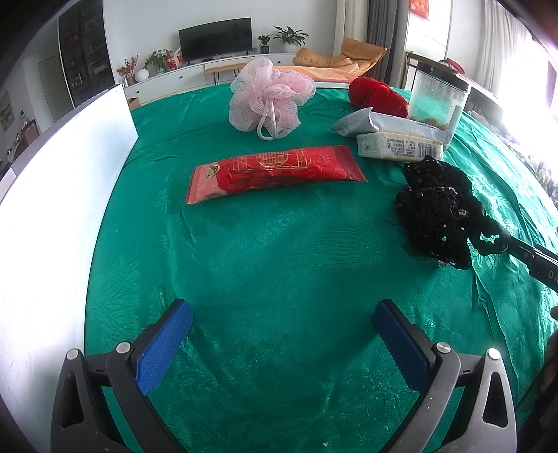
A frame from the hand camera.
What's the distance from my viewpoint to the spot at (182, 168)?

Around 18.5 centimeters.

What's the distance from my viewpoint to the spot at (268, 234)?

Around 13.7 centimeters.

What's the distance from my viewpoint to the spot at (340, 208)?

Around 15.1 centimeters.

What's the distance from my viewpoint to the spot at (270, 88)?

Around 17.0 centimeters.

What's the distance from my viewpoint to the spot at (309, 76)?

Around 35.2 centimeters.

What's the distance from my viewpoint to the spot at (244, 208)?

Around 15.1 centimeters.

